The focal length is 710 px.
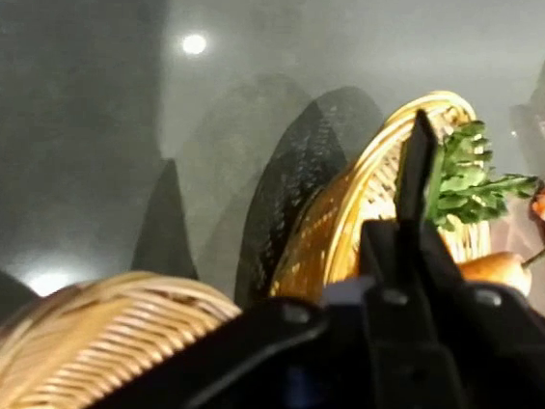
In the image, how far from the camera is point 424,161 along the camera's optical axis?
0.157 metres

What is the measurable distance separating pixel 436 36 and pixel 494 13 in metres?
0.123

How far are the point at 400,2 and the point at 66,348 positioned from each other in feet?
1.096

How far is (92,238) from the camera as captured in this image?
25.4 centimetres

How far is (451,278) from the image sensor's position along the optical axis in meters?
0.138

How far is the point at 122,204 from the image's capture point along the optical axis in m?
0.266

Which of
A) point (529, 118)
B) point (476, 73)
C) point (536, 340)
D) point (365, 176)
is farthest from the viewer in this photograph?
point (529, 118)

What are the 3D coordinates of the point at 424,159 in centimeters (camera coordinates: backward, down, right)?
(-15.7, -1.0, 3.4)

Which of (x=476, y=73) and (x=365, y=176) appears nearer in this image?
(x=365, y=176)

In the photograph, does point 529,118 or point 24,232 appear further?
point 529,118

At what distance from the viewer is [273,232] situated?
1.107ft

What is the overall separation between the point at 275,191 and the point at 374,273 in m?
0.197

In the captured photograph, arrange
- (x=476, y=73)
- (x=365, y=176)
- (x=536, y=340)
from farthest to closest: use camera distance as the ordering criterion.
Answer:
(x=476, y=73), (x=365, y=176), (x=536, y=340)

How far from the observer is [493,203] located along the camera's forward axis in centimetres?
32.5

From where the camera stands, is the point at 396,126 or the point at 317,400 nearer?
the point at 317,400

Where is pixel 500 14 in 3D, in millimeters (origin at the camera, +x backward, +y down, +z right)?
(-595, -160, 192)

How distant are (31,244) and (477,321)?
163 millimetres

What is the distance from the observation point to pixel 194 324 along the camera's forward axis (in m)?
0.224

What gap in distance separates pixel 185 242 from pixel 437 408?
0.208 m

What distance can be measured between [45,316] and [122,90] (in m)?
0.117

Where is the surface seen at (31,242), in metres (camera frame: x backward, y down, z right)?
(-0.235, 0.013, -0.080)

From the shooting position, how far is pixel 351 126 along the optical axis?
15.66 inches

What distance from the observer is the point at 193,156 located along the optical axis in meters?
0.297
